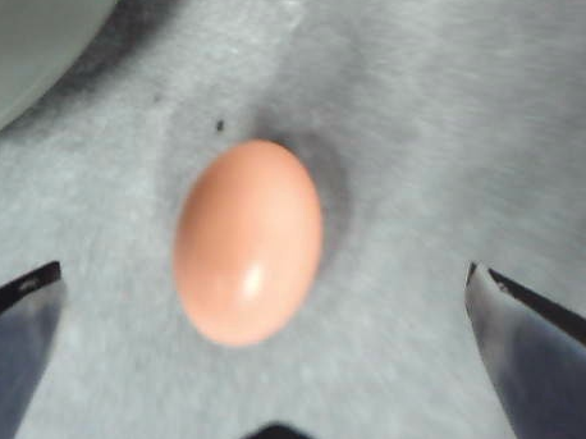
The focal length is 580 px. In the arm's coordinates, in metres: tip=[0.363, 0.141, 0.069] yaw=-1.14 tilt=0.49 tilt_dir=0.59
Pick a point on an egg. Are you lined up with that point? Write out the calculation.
Egg: pixel (248, 231)
Where the gripper would land: (274, 270)
Error right in the picture: about -0.007 m
Error up in the picture: about 0.011 m
Picture right, in the arm's axes = (cos(yaw), sin(yaw)) = (cos(-1.14), sin(-1.14)) = (0.418, -0.909)
Picture up, in the arm's axes = (-sin(yaw), cos(yaw)) = (0.909, 0.418)
Move = error right * picture right + error up * picture up = -0.007 * (0.418, -0.909) + 0.011 * (0.909, 0.418) = (0.007, 0.011) m
Target = tip + move = (0.363, 0.141) + (0.007, 0.011) = (0.370, 0.152) m
Length of the move = sqrt(0.007^2 + 0.011^2) = 0.013 m
Lined up (within 0.02 m)? 0.013 < 0.02, so yes
